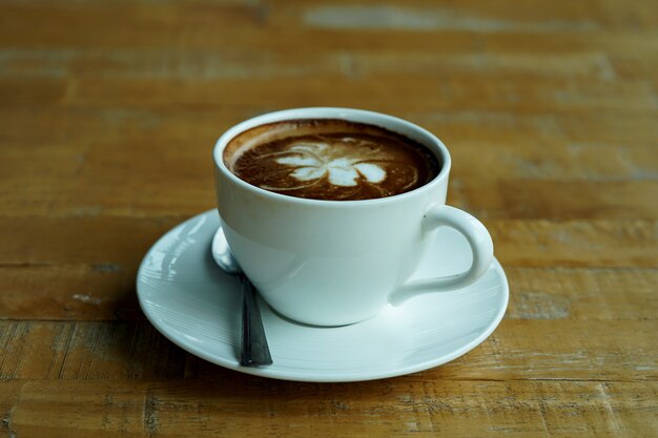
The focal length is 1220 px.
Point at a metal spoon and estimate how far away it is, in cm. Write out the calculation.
Pixel: (248, 310)
Edge pixels: (220, 227), (262, 365)
Size in the image = √((262 - 220)² + (365 - 227)²) = 144 px
Physical size ≈ 5.8 cm
Depth = focal length · physical size / size in the image = 1220 · 5.8 / 144 = 49.1 cm
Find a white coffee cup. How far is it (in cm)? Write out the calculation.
Pixel: (342, 234)
Edge pixels: (222, 226), (491, 247)
Size in the image = √((491 - 222)² + (247 - 226)²) = 270 px
Physical size ≈ 10.9 cm
Depth = focal length · physical size / size in the image = 1220 · 10.9 / 270 = 49.3 cm
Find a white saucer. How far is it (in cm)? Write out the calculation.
Pixel: (313, 349)
Edge pixels: (140, 298), (493, 330)
Size in the image = √((493 - 140)² + (330 - 298)²) = 354 px
Physical size ≈ 14.6 cm
Depth = focal length · physical size / size in the image = 1220 · 14.6 / 354 = 50.3 cm
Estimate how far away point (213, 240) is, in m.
0.56
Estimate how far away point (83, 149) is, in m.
0.72
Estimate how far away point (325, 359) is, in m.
0.48
